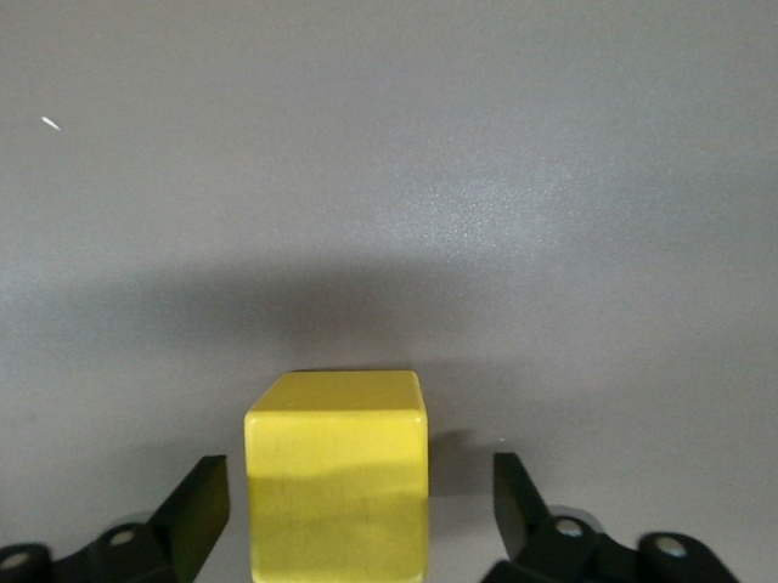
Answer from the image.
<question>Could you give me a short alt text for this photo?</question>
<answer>Yellow block between black gripper fingers on a grey surface</answer>
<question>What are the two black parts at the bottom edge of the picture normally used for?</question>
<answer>Gripping and holding objects</answer>
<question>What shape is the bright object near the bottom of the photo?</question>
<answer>A block with slightly rounded edges</answer>
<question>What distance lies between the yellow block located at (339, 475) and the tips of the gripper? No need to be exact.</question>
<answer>4 cm</answer>
